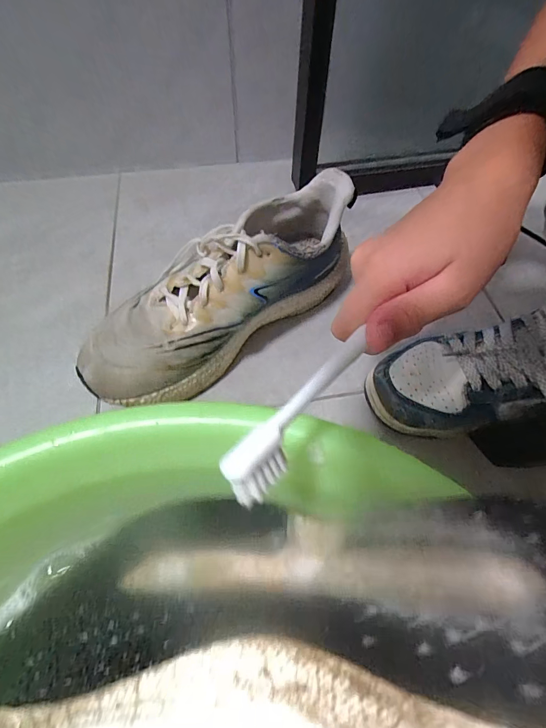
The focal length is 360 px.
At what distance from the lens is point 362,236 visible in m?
0.449

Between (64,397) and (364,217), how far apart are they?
398mm

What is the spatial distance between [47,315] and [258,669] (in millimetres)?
379

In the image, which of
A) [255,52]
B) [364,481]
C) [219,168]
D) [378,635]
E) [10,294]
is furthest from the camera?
[219,168]

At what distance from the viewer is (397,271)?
0.529 ft

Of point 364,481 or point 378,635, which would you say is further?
point 364,481

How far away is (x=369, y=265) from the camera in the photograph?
0.542ft

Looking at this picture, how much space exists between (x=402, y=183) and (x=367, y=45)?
0.156 m

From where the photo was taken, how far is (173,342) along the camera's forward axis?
27.7 cm

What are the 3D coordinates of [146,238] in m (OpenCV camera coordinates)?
(-0.154, -0.152, 0.437)

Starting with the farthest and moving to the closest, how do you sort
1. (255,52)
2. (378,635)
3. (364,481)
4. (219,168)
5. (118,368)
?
(219,168) → (255,52) → (118,368) → (364,481) → (378,635)

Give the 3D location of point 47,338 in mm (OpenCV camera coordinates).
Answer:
(-222, -25, 354)

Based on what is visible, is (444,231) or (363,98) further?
(363,98)

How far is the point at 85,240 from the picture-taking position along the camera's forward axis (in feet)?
1.433

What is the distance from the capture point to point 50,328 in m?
0.360

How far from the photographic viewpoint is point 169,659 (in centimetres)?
10.2

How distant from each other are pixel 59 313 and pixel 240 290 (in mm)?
214

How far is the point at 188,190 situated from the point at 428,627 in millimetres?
520

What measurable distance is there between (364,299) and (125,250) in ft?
1.166

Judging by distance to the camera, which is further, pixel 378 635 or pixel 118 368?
pixel 118 368

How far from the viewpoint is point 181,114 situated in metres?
0.519

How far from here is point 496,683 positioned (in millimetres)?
76

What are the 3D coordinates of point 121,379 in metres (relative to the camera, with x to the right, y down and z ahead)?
(-0.115, 0.012, 0.273)
